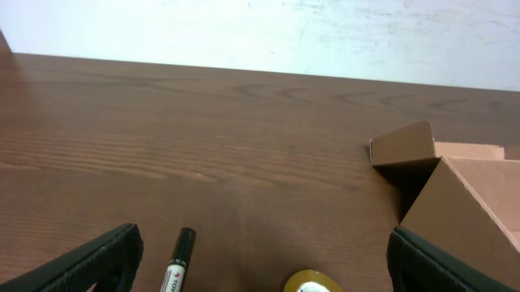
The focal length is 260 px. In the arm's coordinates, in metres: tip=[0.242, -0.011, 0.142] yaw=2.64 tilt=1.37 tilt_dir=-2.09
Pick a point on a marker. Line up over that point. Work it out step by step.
Marker: at (179, 262)
Spot straight below the gripper: below the picture
Offset right in the picture ≈ -0.061 m
Offset up in the picture ≈ 0.066 m
Picture right, in the arm's axes = (cos(yaw), sin(yaw)) = (cos(2.64), sin(2.64)) = (-0.877, 0.481)
Picture up, in the arm's axes = (-sin(yaw), cos(yaw)) = (-0.481, -0.877)
Move = offset right × picture right + offset up × picture up = -0.061 × (-0.877, 0.481) + 0.066 × (-0.481, -0.877) = (0.022, -0.087) m
Target = tip + move = (0.242, -0.011) + (0.022, -0.087) = (0.264, -0.098) m
Length of the move = √(0.022² + (-0.087)²) = 0.090 m
Lined up already (within 0.02 m)? 0.090 ≥ 0.02, so no
